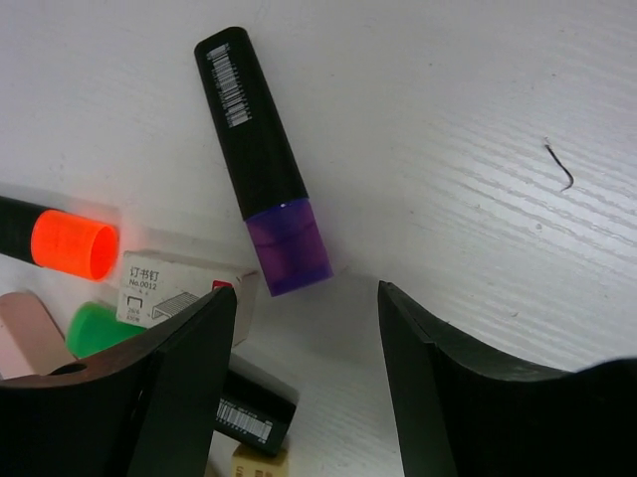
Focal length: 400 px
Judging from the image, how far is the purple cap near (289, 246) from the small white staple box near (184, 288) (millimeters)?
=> 47 millimeters
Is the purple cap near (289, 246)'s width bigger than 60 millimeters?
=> no
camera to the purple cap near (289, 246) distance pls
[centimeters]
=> 14.5 centimeters
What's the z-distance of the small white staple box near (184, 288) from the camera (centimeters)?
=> 15.7 centimeters
